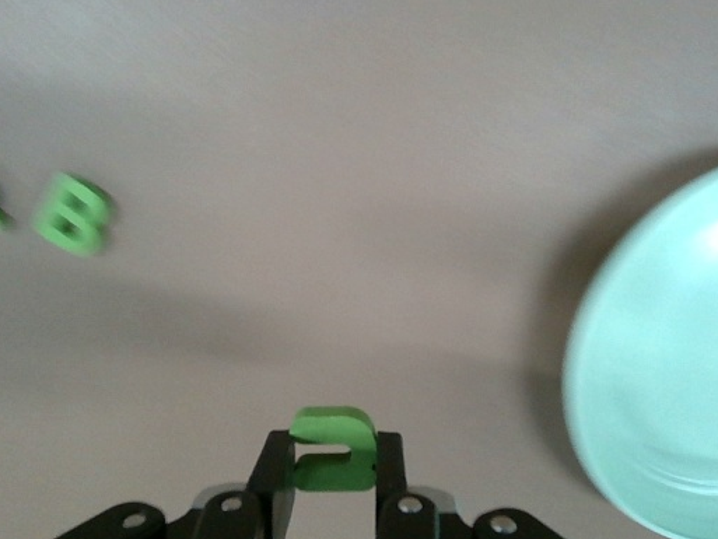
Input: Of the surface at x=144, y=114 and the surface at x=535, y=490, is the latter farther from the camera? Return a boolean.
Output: True
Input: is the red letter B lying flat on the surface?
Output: The letter B is on the surface, but it's green, not red.
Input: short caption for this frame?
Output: A black gripper holds a green letter-shaped piece over a plain greyish surface, with a green B and a turquoise dish nearby.
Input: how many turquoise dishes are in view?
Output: There is one turquoise dish, partly cut off by the right edge.
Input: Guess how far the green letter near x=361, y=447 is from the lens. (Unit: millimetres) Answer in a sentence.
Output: Measured from the camera, the green letter near x=361, y=447 is 147 mm away.
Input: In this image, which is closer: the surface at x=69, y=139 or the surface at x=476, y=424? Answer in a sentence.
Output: Looking at the surface at x=69, y=139 and the surface at x=476, y=424, what sits nearer the lens is the surface at x=69, y=139.
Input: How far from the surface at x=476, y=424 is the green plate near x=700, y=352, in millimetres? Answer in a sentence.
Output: The 3D distance between the green plate near x=700, y=352 and the surface at x=476, y=424 comes to 114 mm.
